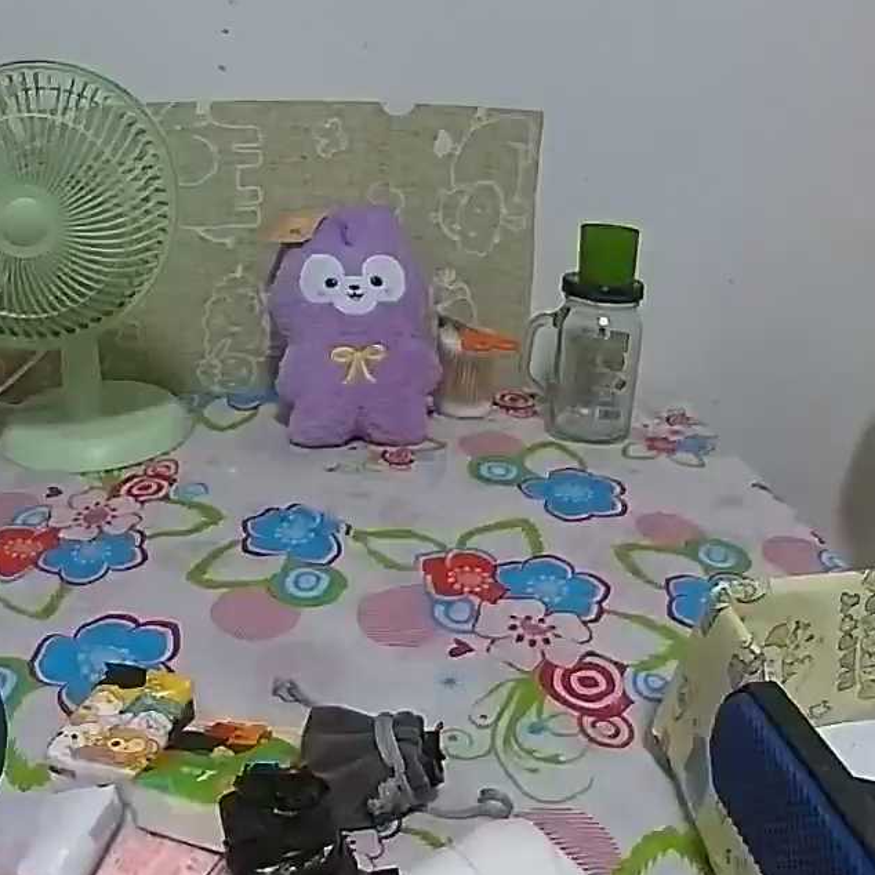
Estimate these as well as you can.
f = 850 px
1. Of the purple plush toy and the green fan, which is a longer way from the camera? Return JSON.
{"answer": "purple plush toy"}
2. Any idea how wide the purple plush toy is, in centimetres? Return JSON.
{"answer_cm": 13.4}
